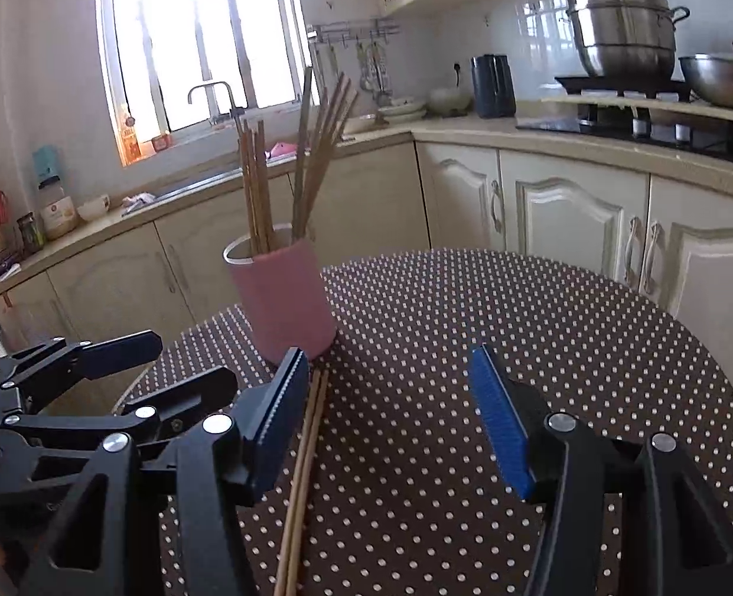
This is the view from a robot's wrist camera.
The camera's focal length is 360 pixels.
[request] checking depth order, the point at 477,196 or the point at 521,106 nearer the camera?
[reply] Between the point at 521,106 and the point at 477,196, the nearer to the camera turns out to be the point at 477,196.
[request] I need to know: is the point at 142,224 over 50 centimetres from the camera?
[reply] Yes.
[request] distance from camera to the point at 664,302?
[reply] The camera is separated from the point at 664,302 by 51.0 centimetres.
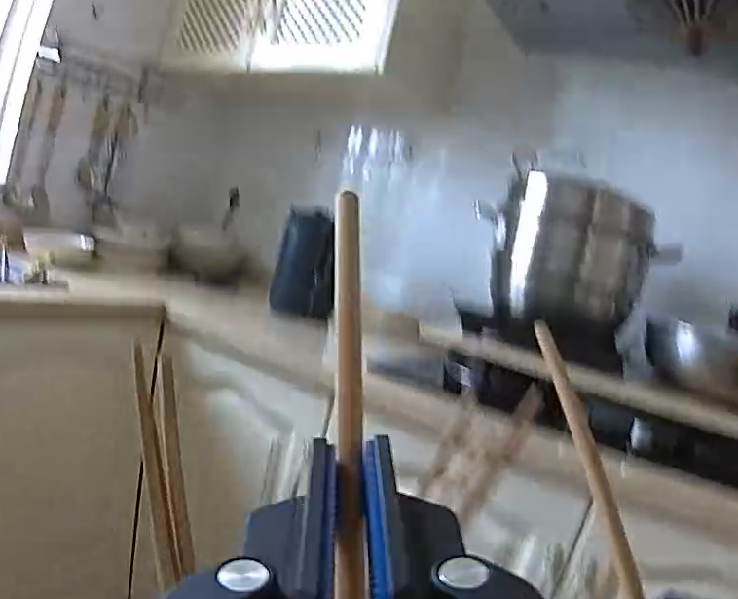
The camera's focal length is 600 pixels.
[request] checking depth order, the point at 448,169 or the point at 635,424 nearer the camera?
[reply] Between the point at 635,424 and the point at 448,169, the nearer to the camera turns out to be the point at 635,424.
[request] I need to know: is the point at 34,65 over 52 centimetres from the camera?
[reply] Yes.
[request] distance from camera to the point at 259,473?
[reply] The camera is separated from the point at 259,473 by 96.8 centimetres.
